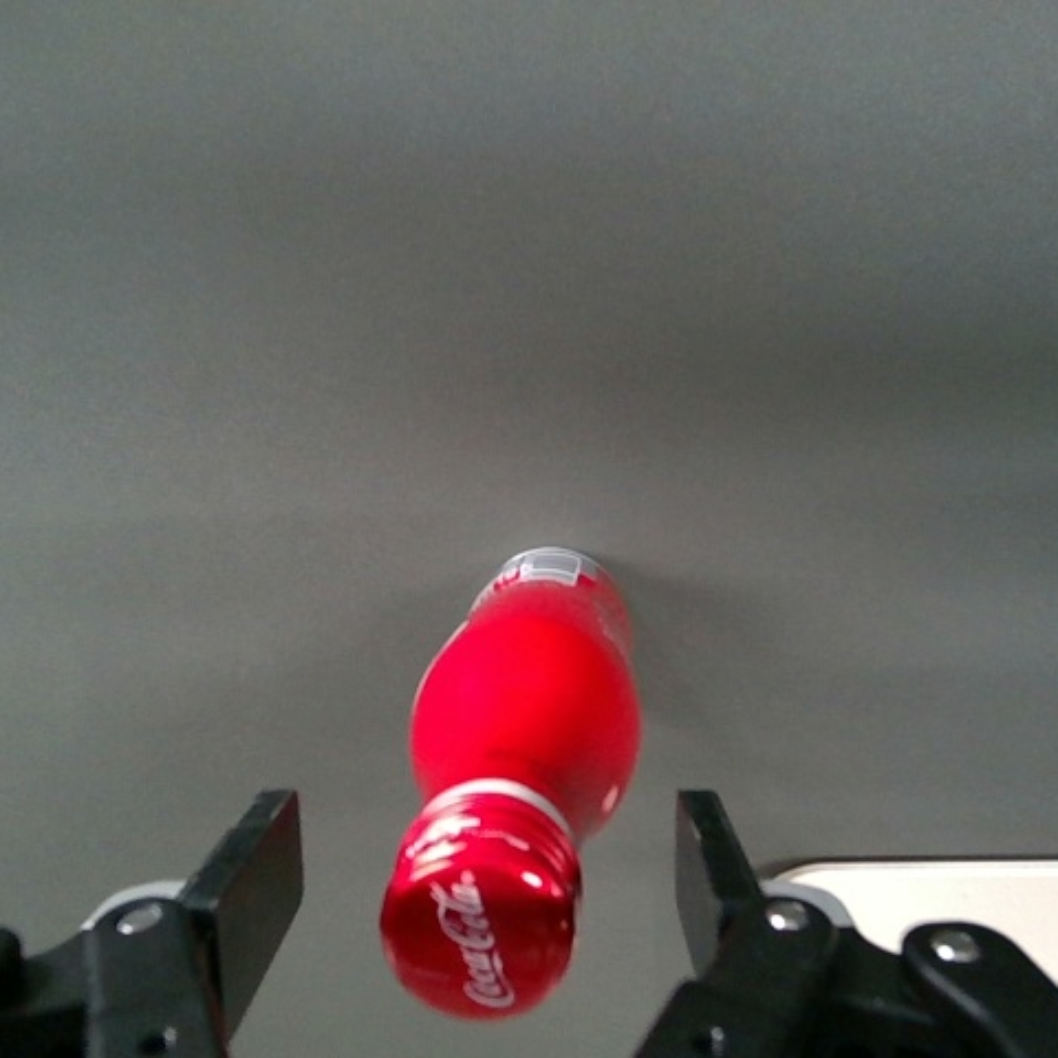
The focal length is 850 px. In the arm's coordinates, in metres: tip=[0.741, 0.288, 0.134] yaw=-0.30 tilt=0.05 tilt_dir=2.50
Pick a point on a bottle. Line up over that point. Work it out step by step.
Bottle: pixel (527, 726)
Where the gripper would land: (476, 822)
Error right in the image ~ 0.010 m
Error up in the image ~ 0.020 m
Image right, in the arm's axes = (cos(yaw), sin(yaw)) = (cos(-0.30), sin(-0.30)) = (0.955, -0.296)
Image up, in the arm's axes = (-sin(yaw), cos(yaw)) = (0.296, 0.955)
Move = error right * image right + error up * image up = 0.010 * (0.955, -0.296) + 0.020 * (0.296, 0.955) = (0.015, 0.016) m
Goal = tip + move = (0.741, 0.288) + (0.015, 0.016) = (0.756, 0.304) m
Length of the move = sqrt(0.015**2 + 0.016**2) = 0.022 m
Lined up before the move (within 0.02 m)? 0.022 >= 0.02, so no
